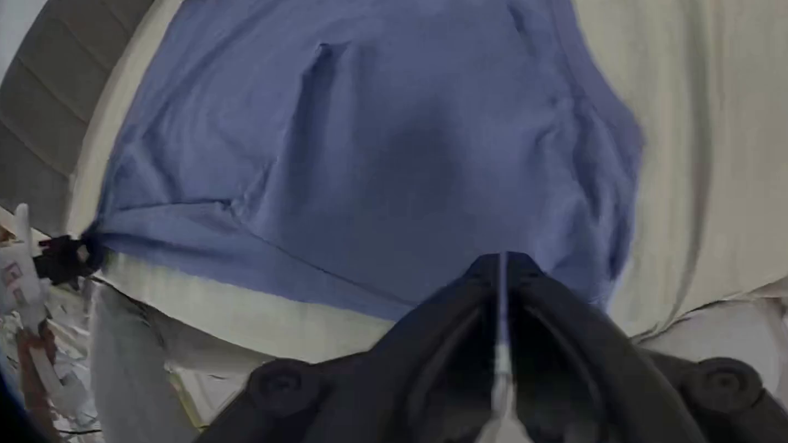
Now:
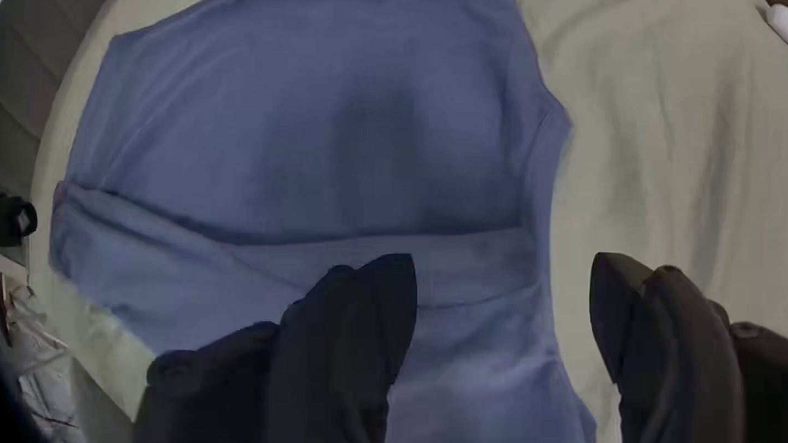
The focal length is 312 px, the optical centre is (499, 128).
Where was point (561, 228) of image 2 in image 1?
[580, 0]
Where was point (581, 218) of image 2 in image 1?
out of view
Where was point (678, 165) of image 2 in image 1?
out of view
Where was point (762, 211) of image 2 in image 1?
[741, 8]
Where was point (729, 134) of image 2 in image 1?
out of view
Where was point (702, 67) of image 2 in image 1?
out of view
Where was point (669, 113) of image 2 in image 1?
out of view
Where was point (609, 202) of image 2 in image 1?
out of view
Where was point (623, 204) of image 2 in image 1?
out of view
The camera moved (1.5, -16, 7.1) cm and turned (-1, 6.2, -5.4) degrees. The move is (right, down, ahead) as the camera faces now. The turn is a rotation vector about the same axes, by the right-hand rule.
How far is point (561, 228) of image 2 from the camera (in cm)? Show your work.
Same point in image 1: (580, 0)
Lens distortion: too large to triangulate
Depth ≈ 17.0 cm
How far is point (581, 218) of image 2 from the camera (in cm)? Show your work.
Same point in image 1: out of view, so can't triangulate
Depth ≈ 17.3 cm
